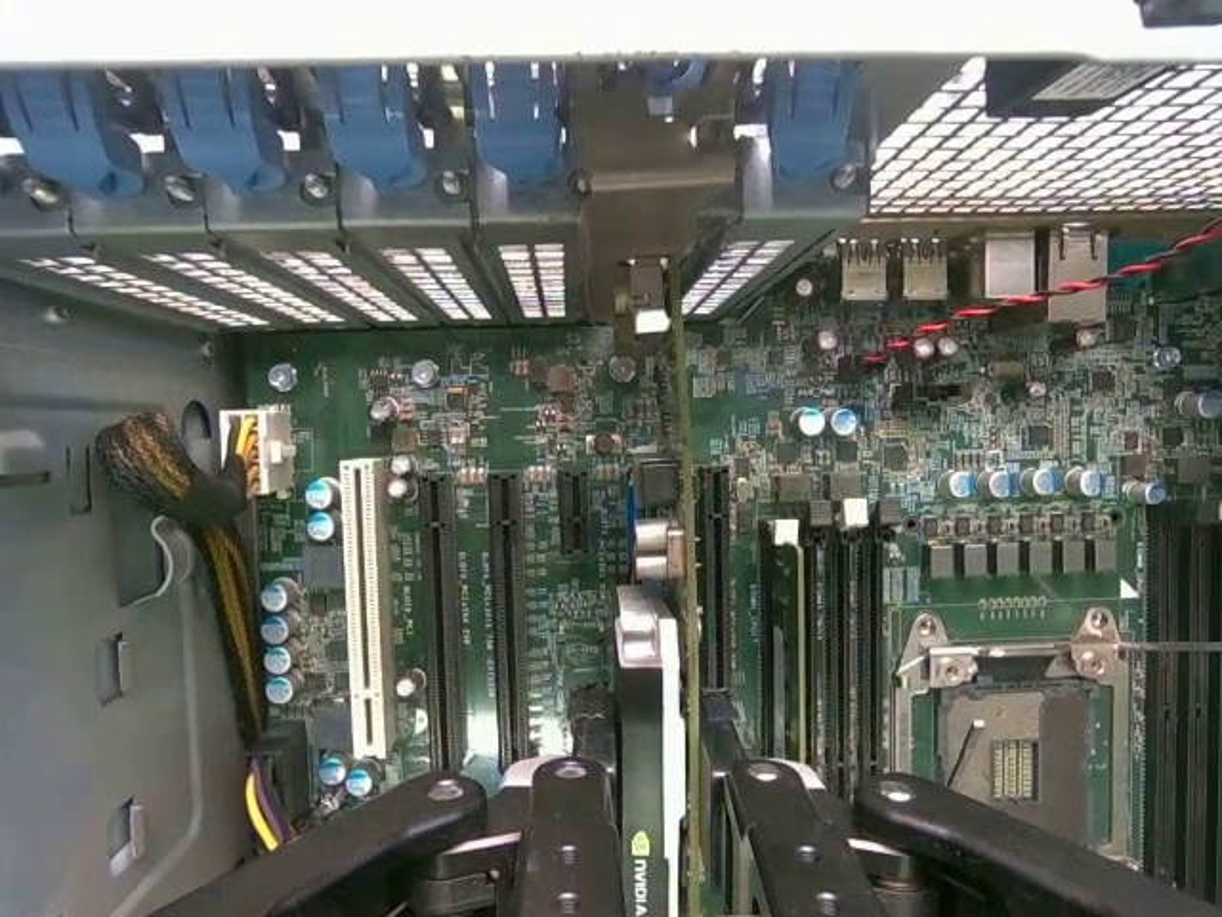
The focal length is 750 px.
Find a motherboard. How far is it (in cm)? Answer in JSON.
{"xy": [930, 597], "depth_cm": 23.3}
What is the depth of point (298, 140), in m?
0.11
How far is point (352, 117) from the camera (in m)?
0.10
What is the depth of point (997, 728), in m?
0.23
